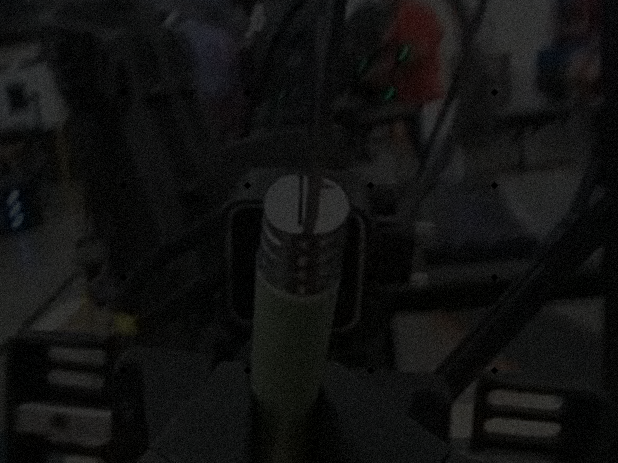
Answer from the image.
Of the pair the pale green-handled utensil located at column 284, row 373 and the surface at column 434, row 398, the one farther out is the surface at column 434, row 398.
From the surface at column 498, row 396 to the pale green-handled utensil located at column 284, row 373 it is 5.4 in.
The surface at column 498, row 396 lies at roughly 8.2 in from the camera.
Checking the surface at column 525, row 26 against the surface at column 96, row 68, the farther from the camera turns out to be the surface at column 525, row 26.
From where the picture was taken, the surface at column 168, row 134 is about 15.3 in away.
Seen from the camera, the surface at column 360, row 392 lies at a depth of 3.7 in.
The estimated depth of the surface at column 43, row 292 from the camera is 162.7 in.
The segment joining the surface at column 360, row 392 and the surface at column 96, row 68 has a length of 13.6 in.
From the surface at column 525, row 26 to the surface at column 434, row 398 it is 185.5 in.
